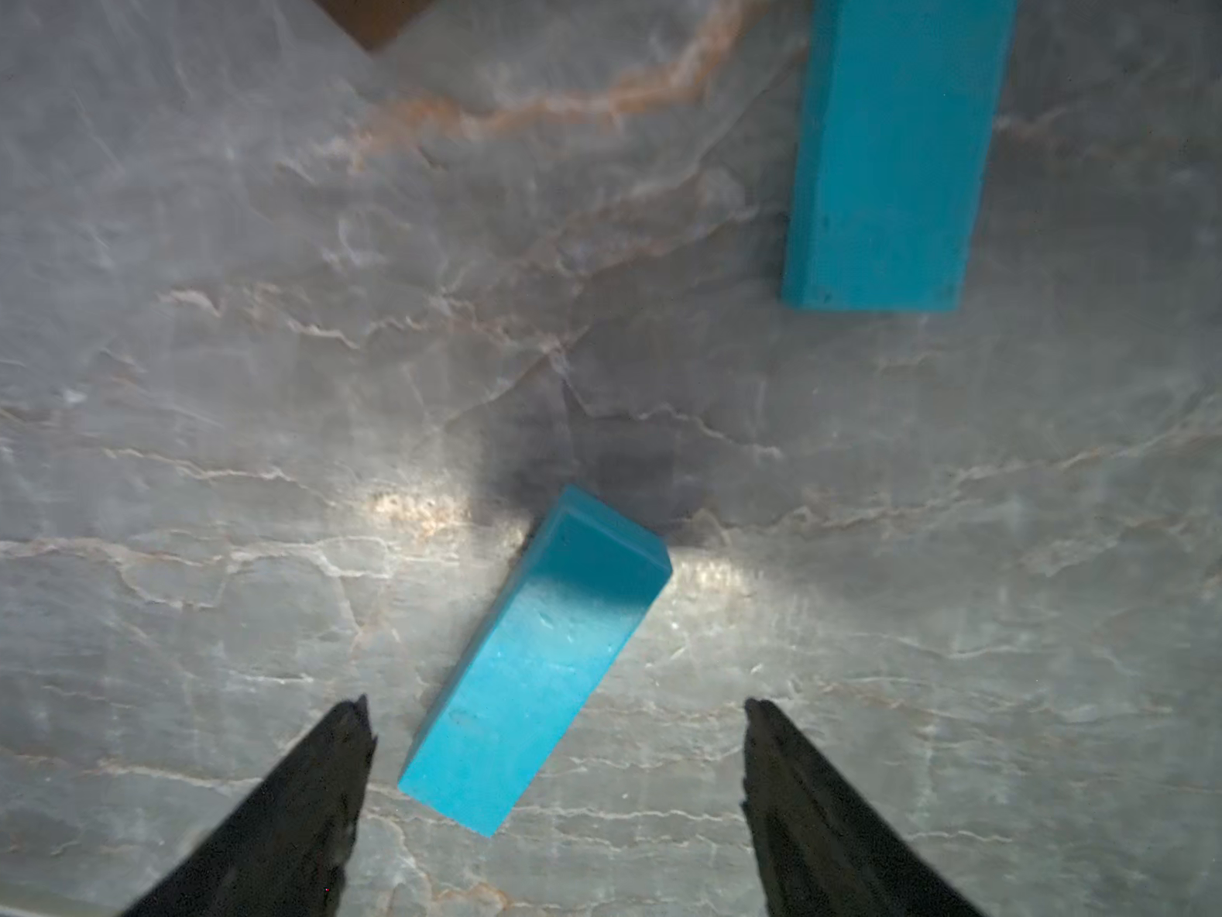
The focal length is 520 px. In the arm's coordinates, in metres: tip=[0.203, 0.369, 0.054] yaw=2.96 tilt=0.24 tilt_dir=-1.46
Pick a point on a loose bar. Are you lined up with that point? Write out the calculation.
Loose bar: pixel (531, 632)
Where the gripper would land: (558, 648)
Gap right in the image ≈ -0.006 m
Gap up in the image ≈ 0.003 m
Image right, in the arm's axes = (cos(yaw), sin(yaw)) = (cos(2.96), sin(2.96)) = (-0.984, 0.181)
Image up, in the arm's axes = (-sin(yaw), cos(yaw)) = (-0.181, -0.984)
Move = gap right × image right + gap up × image up = -0.006 × (-0.984, 0.181) + 0.003 × (-0.181, -0.984) = (0.005, -0.004) m
Target = tip + move = (0.203, 0.369) + (0.005, -0.004) = (0.208, 0.365) m
Length of the move = √(0.005² + (-0.004)²) = 0.006 m
Lined up (within 0.02 m)? 0.006 < 0.02, so yes
